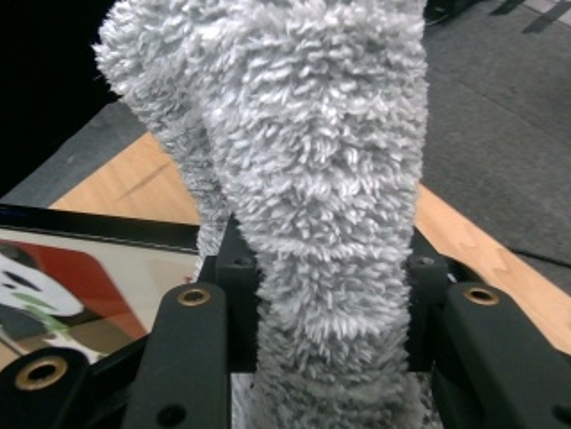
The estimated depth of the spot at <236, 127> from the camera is 2.9 inches.
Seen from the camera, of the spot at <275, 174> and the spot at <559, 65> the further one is the spot at <559, 65>.
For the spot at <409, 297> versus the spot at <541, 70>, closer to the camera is the spot at <409, 297>.
